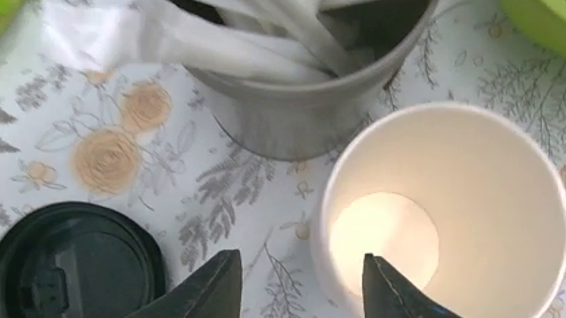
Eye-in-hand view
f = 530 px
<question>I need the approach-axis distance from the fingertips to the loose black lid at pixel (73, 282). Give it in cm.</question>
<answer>7</answer>
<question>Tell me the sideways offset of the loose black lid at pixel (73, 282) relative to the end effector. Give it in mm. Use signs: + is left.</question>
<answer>+127</answer>
